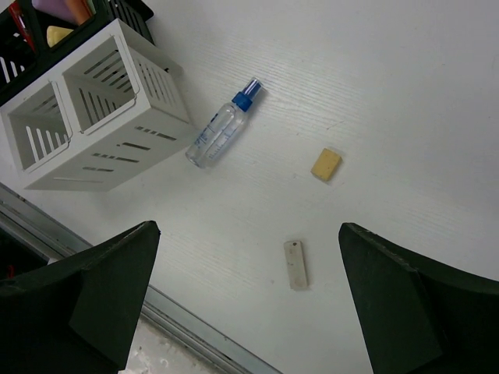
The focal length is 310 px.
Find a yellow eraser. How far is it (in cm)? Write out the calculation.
Pixel: (328, 161)
Edge pixels: (319, 177), (333, 152)
Size in the image = √((333 - 319)² + (177 - 152)²) = 29 px
Physical size ≈ 3.2 cm
Depth = focal length × physical size / size in the image = 310 × 3.2 / 29 = 34.2 cm
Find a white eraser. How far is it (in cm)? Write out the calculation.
Pixel: (293, 249)
Edge pixels: (292, 240), (299, 289)
Size in the image = √((299 - 292)² + (289 - 240)²) = 49 px
Physical size ≈ 5.6 cm
Depth = focal length × physical size / size in the image = 310 × 5.6 / 49 = 35.4 cm
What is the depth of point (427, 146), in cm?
32.6
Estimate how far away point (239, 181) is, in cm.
39.3
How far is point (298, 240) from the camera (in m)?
0.365
